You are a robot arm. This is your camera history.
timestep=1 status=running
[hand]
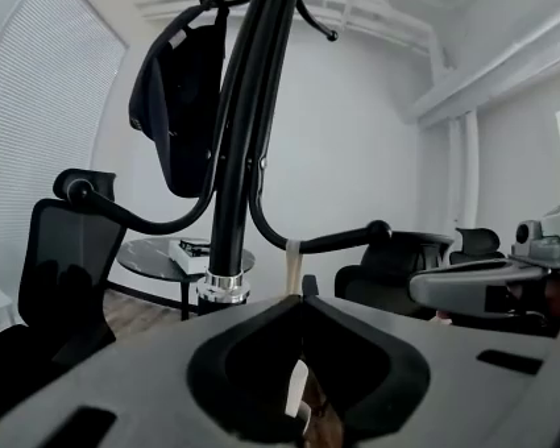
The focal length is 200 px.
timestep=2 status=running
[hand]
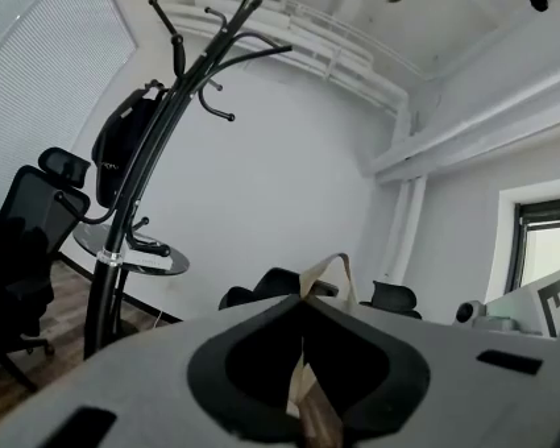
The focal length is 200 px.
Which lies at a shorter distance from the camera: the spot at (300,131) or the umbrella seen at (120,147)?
umbrella seen at (120,147)

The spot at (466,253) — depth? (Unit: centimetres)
101

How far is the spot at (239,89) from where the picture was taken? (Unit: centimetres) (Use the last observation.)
179

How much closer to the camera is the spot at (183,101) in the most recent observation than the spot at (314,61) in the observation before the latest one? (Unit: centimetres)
111

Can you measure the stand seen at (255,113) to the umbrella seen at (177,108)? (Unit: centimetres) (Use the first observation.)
15

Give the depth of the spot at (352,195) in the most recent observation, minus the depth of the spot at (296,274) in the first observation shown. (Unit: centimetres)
168

